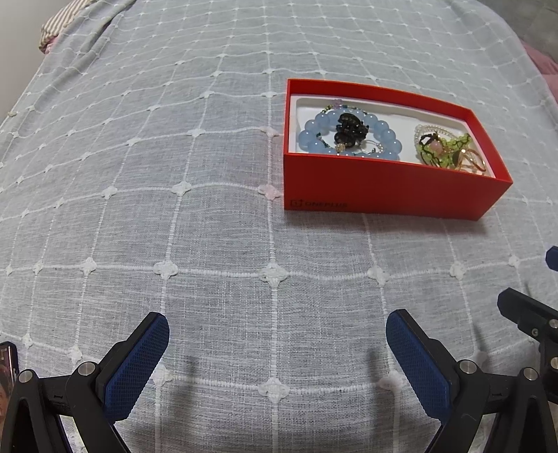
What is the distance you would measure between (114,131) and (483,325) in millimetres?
416

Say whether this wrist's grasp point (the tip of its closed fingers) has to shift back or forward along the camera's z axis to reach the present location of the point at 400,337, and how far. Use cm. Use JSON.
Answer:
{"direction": "back", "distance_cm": 4.3}

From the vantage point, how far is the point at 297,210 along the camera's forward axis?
0.611ft

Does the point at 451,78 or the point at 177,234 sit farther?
the point at 451,78

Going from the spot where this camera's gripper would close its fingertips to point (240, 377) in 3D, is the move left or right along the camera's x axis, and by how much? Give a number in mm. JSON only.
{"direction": "left", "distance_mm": 22}

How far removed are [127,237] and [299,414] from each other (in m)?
0.171

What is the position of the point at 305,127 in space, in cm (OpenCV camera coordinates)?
(1.9, -7.7, 17.3)

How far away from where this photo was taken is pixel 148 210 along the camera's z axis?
0.184 m

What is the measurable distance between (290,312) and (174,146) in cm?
18.4

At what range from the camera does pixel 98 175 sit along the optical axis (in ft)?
0.677

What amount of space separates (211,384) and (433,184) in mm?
191

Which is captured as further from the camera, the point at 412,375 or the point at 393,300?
the point at 393,300

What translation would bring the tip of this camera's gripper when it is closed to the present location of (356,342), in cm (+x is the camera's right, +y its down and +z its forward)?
(4.6, 3.0, 0.7)

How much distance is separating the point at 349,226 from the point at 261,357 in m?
0.108

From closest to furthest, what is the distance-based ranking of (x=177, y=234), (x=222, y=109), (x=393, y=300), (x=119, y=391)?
(x=119, y=391) < (x=393, y=300) < (x=177, y=234) < (x=222, y=109)

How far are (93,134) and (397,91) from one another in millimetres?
350

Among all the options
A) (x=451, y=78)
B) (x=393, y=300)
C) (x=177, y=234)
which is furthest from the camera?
(x=451, y=78)

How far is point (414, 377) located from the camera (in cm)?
7.3

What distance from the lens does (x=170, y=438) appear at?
106 mm

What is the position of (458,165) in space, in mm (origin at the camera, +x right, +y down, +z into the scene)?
(140, -54, 158)

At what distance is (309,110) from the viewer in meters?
0.186

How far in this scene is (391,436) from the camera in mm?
105

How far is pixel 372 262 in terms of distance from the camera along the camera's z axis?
16.5 cm

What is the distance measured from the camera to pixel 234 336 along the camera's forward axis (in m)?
0.141

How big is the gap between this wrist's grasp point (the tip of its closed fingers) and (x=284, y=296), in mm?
23

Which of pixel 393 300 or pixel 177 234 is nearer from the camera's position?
pixel 393 300

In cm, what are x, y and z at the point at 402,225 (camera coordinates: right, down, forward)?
(9.5, -0.7, 18.0)
